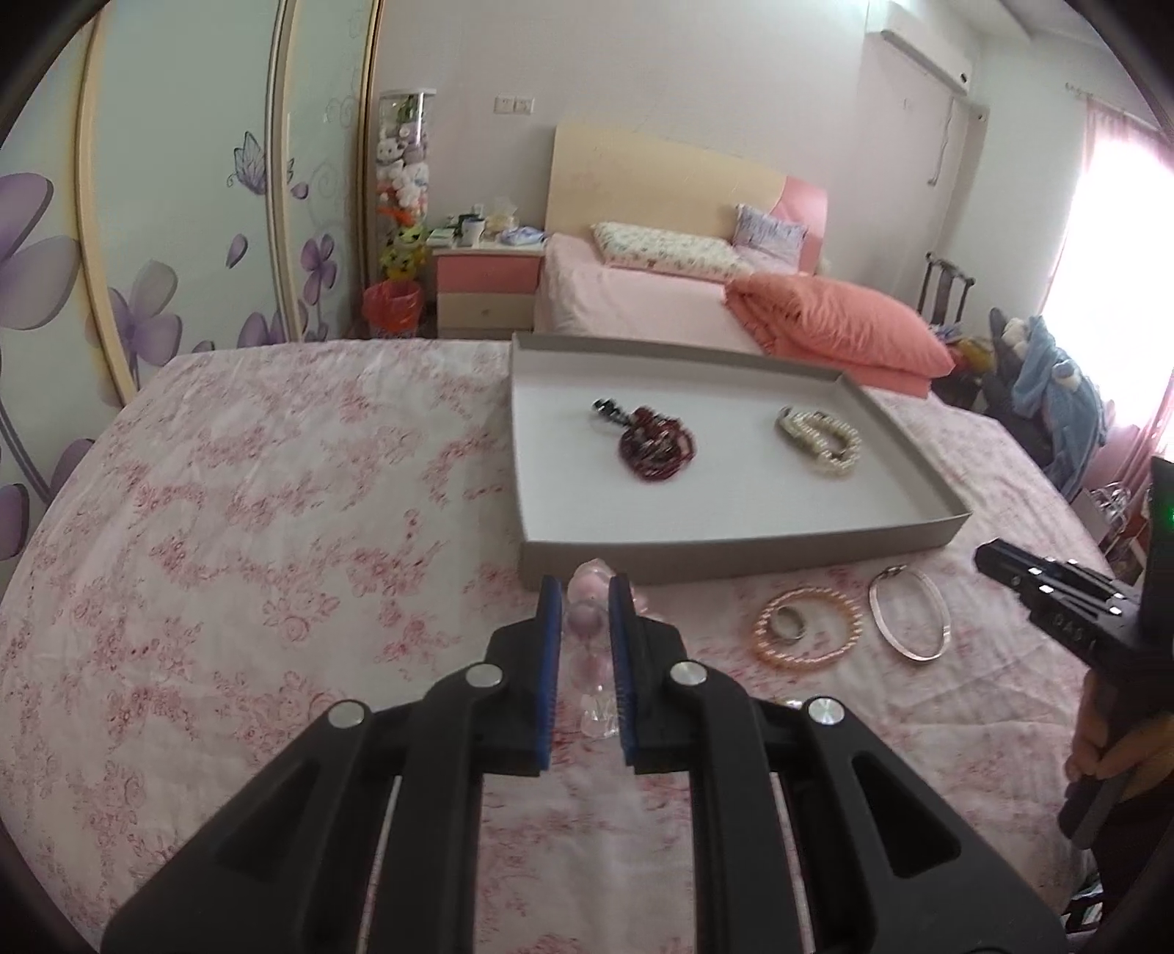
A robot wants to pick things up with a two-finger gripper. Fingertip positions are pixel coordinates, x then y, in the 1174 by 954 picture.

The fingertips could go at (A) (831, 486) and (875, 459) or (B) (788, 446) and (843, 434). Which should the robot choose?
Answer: B

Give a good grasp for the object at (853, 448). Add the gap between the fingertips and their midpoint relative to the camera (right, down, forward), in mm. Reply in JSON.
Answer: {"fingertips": [[768, 421], [859, 459]], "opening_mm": 86, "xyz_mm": [186, -31, 330]}

